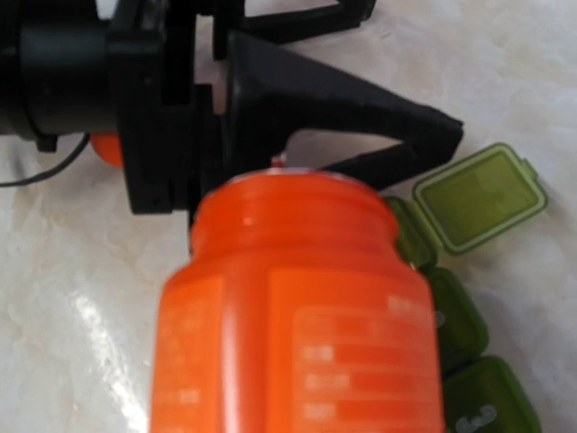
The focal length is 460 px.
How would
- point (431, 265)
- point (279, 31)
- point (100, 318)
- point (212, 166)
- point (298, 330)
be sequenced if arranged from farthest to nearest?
1. point (279, 31)
2. point (100, 318)
3. point (431, 265)
4. point (212, 166)
5. point (298, 330)

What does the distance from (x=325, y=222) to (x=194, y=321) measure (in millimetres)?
25

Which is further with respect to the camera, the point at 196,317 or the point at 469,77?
the point at 469,77

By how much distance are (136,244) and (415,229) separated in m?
0.110

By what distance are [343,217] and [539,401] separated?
109mm

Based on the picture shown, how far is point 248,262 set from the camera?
0.064m

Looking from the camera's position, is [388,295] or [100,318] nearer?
[388,295]

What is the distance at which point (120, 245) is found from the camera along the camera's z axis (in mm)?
185

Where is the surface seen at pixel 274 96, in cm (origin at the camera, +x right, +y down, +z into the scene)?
(-0.2, -2.5, 9.2)

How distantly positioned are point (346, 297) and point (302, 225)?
0.015 metres

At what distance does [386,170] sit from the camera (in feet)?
0.450

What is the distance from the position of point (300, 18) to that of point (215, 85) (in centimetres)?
5.1

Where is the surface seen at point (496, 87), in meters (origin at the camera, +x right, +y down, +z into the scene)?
(0.092, -0.056, 0.185)

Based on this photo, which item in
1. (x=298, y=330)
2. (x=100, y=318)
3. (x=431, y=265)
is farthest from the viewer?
(x=100, y=318)

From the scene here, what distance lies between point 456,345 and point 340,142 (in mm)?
97

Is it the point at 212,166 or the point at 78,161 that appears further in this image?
the point at 78,161

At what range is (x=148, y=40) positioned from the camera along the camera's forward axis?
98mm

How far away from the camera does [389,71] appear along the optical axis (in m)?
0.198

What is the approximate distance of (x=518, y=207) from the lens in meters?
0.140

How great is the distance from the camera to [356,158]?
13.8 centimetres

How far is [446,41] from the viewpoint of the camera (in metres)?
0.201

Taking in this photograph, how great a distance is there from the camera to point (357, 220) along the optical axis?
76mm

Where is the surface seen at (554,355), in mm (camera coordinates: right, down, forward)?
(90, 46, 136)
